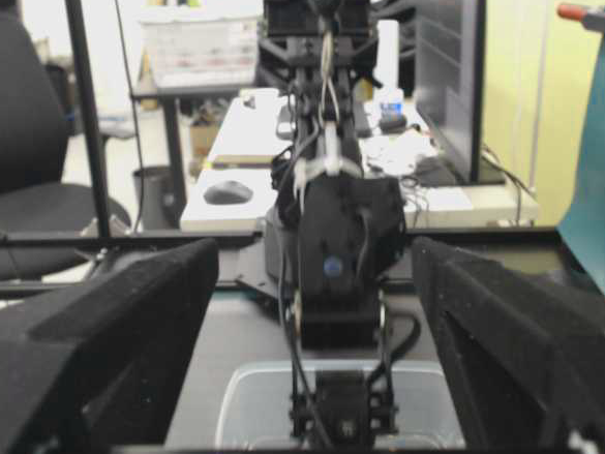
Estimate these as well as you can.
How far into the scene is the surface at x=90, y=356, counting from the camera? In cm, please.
8.9 cm.
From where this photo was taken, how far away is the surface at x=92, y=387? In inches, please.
3.5 in.
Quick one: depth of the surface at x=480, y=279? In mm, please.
113 mm.
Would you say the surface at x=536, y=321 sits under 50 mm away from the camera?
Nope.
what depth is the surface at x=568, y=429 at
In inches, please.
3.1 in.
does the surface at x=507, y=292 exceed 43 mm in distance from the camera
Yep.
